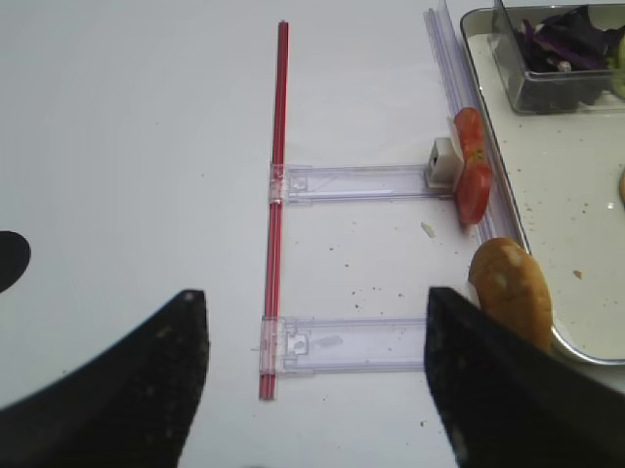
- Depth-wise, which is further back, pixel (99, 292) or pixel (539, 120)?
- pixel (539, 120)
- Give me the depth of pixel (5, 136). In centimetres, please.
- 45.4 centimetres
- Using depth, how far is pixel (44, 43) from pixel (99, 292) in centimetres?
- 32.6 centimetres
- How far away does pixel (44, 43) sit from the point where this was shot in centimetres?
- 53.0 centimetres
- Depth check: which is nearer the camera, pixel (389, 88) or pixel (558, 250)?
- pixel (558, 250)
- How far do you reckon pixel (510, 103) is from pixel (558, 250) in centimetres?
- 15.5 centimetres
